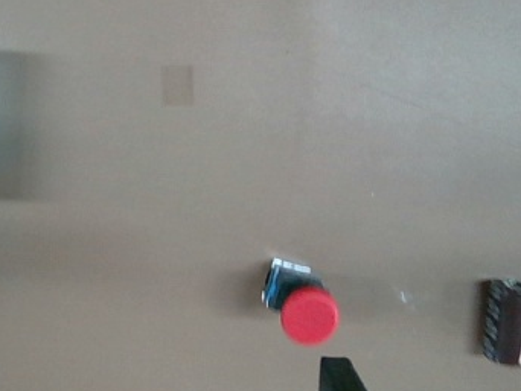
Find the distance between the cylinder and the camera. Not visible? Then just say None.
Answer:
About 46.2 centimeters.
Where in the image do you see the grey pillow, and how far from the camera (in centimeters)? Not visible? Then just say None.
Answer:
None
